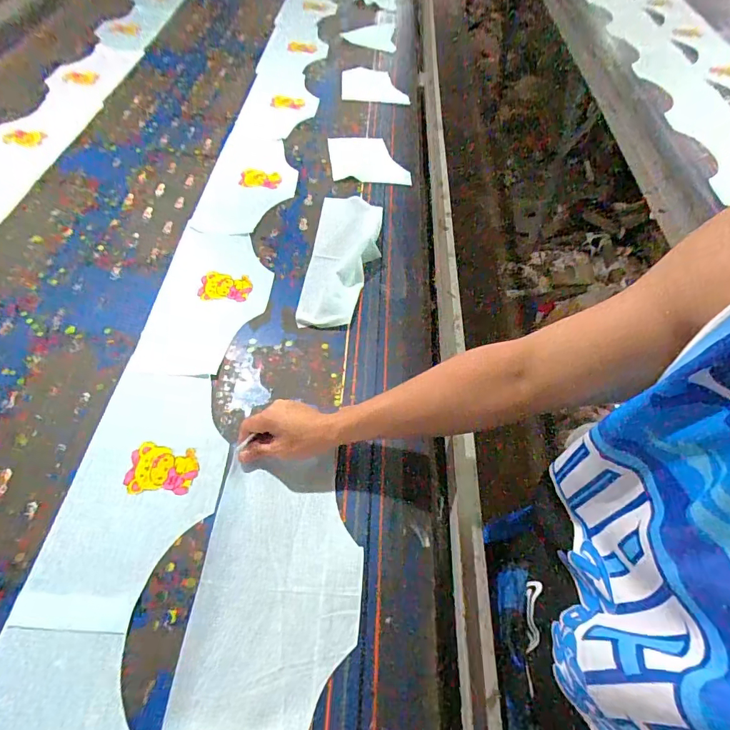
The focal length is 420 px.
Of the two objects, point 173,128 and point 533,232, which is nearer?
point 173,128

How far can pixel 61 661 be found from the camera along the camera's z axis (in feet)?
1.408

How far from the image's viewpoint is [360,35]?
3.833 feet

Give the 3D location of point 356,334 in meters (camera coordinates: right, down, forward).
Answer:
(-0.013, -0.049, 0.683)

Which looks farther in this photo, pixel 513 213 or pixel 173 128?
pixel 513 213

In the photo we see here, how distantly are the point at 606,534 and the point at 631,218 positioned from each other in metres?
2.165

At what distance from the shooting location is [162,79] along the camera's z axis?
101.1cm

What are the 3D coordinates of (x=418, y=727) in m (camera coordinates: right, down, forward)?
(0.054, 0.362, 0.422)

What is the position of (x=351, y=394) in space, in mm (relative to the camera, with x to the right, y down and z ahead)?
(-19, 43, 620)

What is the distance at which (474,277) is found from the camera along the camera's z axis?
2.002m

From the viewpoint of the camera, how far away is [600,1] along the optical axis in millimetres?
1707

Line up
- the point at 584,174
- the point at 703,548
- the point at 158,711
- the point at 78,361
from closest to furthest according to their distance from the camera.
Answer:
the point at 703,548, the point at 158,711, the point at 78,361, the point at 584,174

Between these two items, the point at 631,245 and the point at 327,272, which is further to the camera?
the point at 631,245

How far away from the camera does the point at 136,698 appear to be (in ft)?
1.372

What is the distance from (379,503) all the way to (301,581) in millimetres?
127

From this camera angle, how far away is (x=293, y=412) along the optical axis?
1.724 feet

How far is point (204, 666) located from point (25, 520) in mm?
281

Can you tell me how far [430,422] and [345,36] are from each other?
45.88 inches

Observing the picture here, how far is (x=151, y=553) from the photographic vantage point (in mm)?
487

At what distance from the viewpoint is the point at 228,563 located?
48.0 cm

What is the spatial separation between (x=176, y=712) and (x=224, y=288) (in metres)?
0.555

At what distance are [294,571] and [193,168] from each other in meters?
0.807

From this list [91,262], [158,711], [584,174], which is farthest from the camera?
[584,174]
